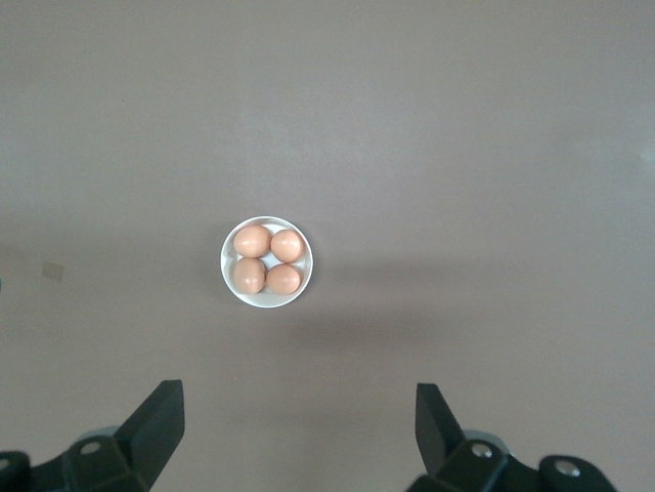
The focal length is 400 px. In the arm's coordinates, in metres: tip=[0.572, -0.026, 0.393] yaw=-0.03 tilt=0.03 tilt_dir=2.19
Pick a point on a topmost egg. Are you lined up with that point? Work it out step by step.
Topmost egg: pixel (251, 241)
Going straight down, the gripper lands at: (324, 264)
Offset right in the picture ≈ -0.092 m
Offset up in the picture ≈ 0.036 m
Picture right, in the arm's axes = (cos(yaw), sin(yaw)) = (cos(-0.03), sin(-0.03)) = (1.000, -0.030)
Picture up, in the arm's axes = (-sin(yaw), cos(yaw)) = (0.030, 1.000)
Move = offset right × picture right + offset up × picture up = -0.092 × (1.000, -0.030) + 0.036 × (0.030, 1.000) = (-0.091, 0.039) m
New position = tip + move = (0.572, -0.026) + (-0.091, 0.039) = (0.481, 0.013) m
Length of the move = √((-0.091)² + 0.039²) = 0.099 m
Lined up (within 0.02 m)? 0.099 ≥ 0.02, so no
